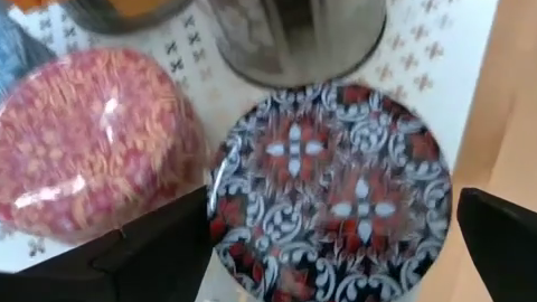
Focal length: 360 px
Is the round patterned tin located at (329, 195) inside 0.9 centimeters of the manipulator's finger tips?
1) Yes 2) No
2
